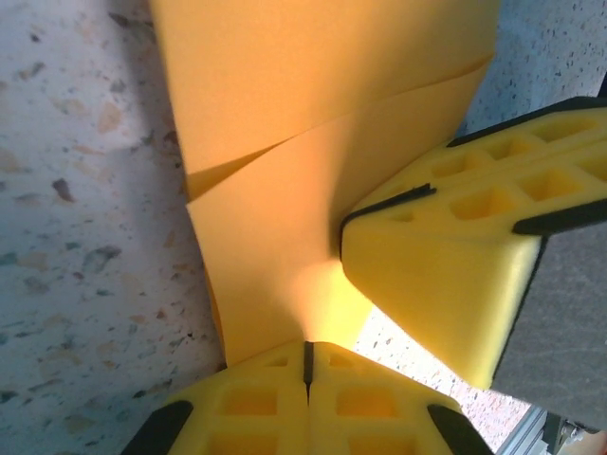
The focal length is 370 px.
Roughly how far is point (385, 116) from point (588, 232) in the actual scene?
Options: 6.9 cm | 3.3 cm | 4.8 cm | 2.3 cm

4.8 cm

what depth is point (301, 157) at
Options: 7.4 cm | 3.8 cm | 14.5 cm

7.4 cm

As seen in the photo, which lies farther from the camera: point (488, 87) or point (588, 232)?
Options: point (488, 87) | point (588, 232)

point (488, 87)

What is the distance between the camera and point (483, 246)?
Options: 9.2 cm | 2.5 cm | 3.9 cm | 6.0 cm

6.0 cm

